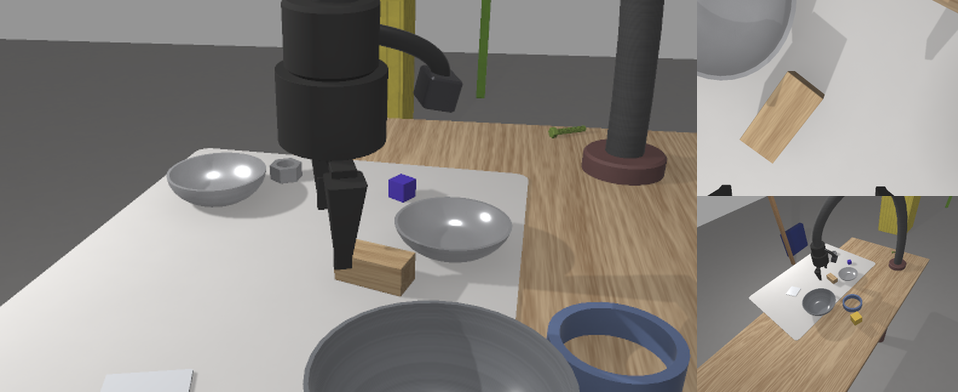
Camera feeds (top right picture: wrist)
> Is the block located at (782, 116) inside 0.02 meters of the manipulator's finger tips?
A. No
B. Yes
A
